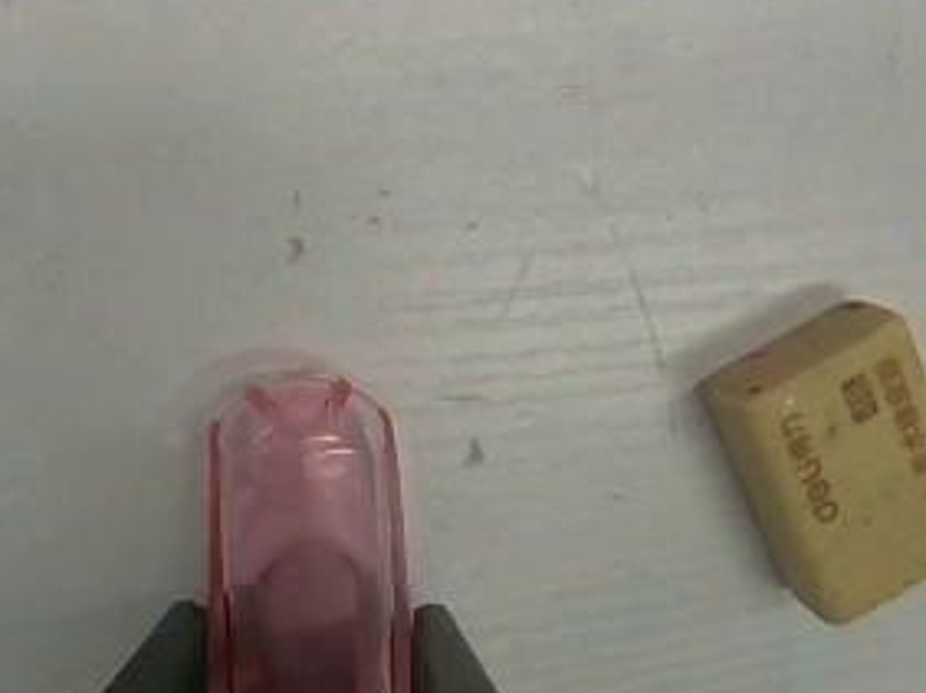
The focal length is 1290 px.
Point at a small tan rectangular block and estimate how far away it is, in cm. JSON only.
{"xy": [829, 422], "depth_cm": 14.6}
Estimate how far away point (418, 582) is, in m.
0.15
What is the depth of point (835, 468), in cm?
14.8
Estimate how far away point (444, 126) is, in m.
0.14
